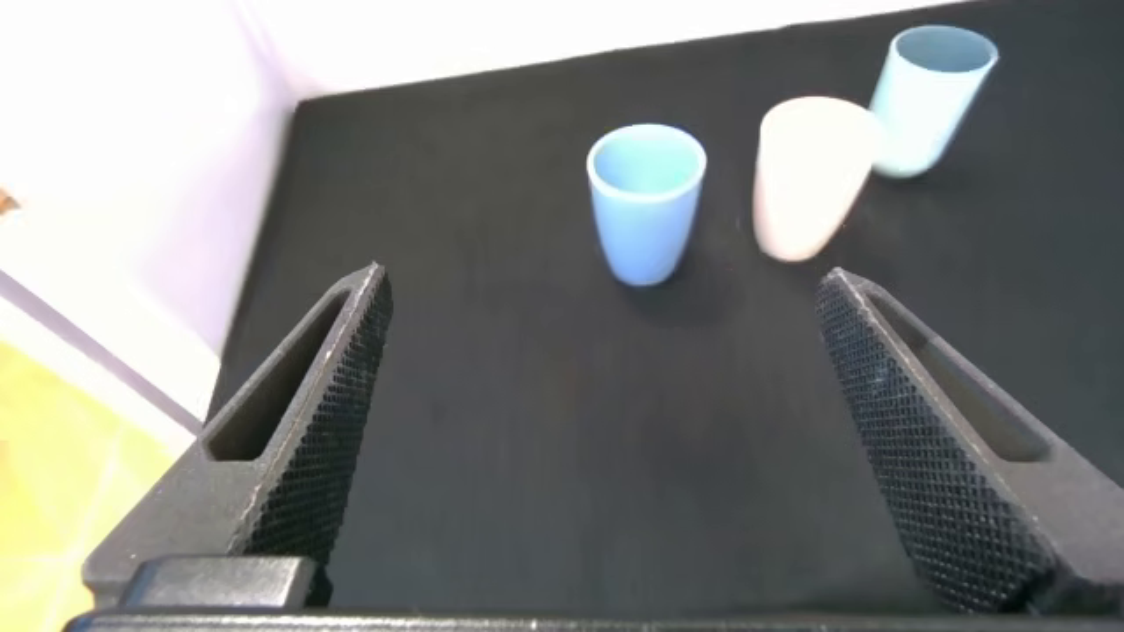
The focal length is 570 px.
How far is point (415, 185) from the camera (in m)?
0.563
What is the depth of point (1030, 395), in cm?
35.2
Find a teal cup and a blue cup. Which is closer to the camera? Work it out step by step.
Teal cup: pixel (928, 97), depth ≈ 41.5 cm
Blue cup: pixel (645, 201), depth ≈ 35.9 cm
Depths: 35.9 < 41.5
Closer to the camera: blue cup
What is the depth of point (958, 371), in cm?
9.5
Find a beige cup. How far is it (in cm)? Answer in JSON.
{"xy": [808, 178], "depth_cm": 38.5}
